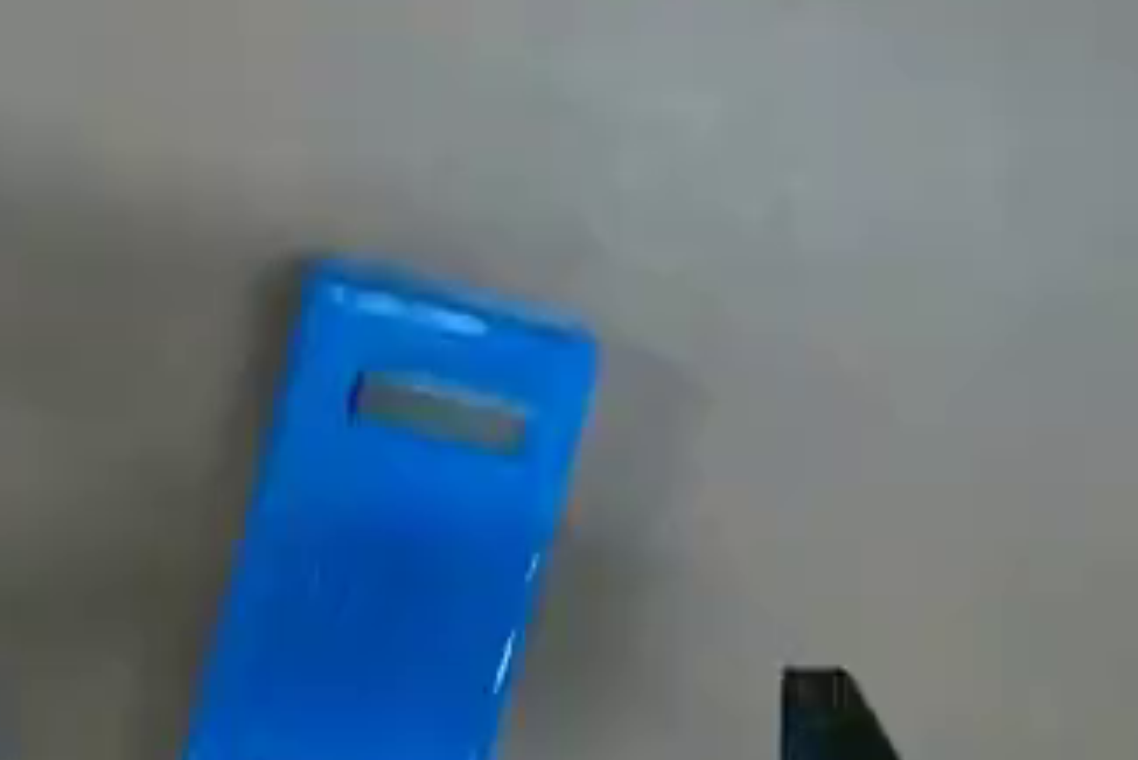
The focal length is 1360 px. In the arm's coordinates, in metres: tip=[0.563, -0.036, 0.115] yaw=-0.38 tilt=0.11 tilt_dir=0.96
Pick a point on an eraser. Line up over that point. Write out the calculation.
Eraser: at (390, 590)
Going straight down, the gripper lands at: (414, 527)
Error right in the image ~ -0.004 m
Error up in the image ~ -0.011 m
Image right, in the arm's axes = (cos(yaw), sin(yaw)) = (cos(-0.38), sin(-0.38)) = (0.929, -0.371)
Image up, in the arm's axes = (-sin(yaw), cos(yaw)) = (0.371, 0.929)
Move = error right * image right + error up * image up = -0.004 * (0.929, -0.371) + (-0.011) * (0.371, 0.929) = (-0.008, -0.009) m
Goal = tip + move = (0.563, -0.036) + (-0.008, -0.009) = (0.555, -0.045) m
Length of the move = sqrt((-0.008)**2 + (-0.009)**2) = 0.012 m
Lined up before the move (within 0.02 m)? 0.012 < 0.02, so yes
